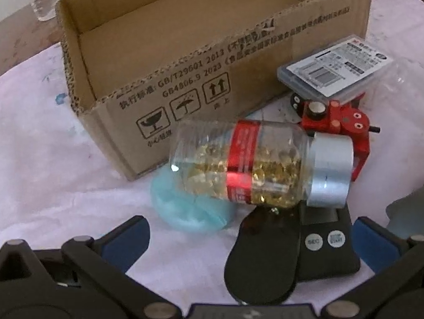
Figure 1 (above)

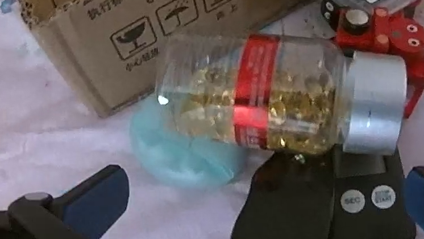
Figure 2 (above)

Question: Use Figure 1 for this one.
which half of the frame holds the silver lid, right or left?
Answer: right

